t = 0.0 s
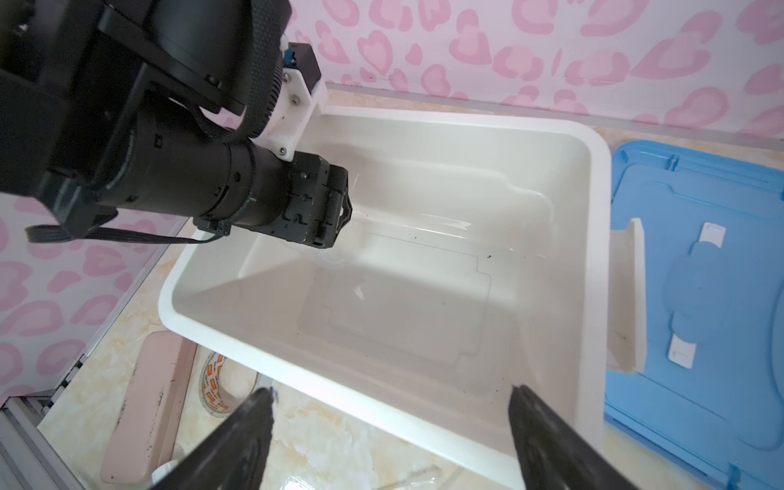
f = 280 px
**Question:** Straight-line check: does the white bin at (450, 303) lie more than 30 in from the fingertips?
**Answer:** no

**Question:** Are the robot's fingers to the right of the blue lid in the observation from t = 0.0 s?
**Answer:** no

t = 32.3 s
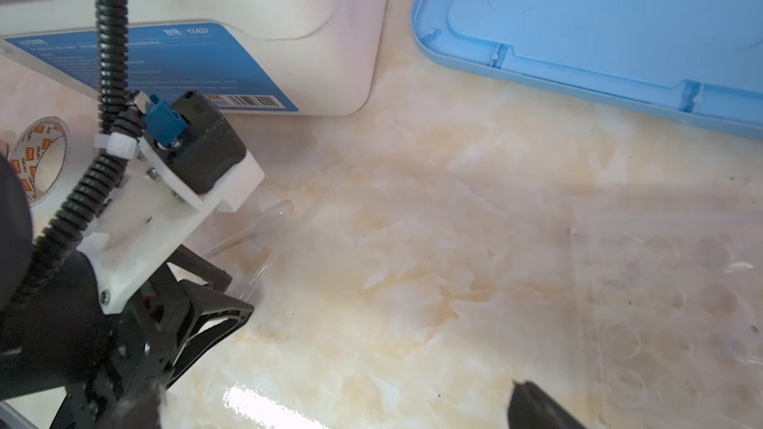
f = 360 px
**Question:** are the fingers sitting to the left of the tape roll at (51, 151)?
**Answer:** no

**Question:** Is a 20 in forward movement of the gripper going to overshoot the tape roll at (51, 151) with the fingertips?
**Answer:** yes

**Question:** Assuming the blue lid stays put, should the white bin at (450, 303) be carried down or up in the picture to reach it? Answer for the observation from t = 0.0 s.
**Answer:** down

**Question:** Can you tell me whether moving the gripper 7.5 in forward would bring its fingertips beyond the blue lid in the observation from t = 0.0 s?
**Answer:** yes

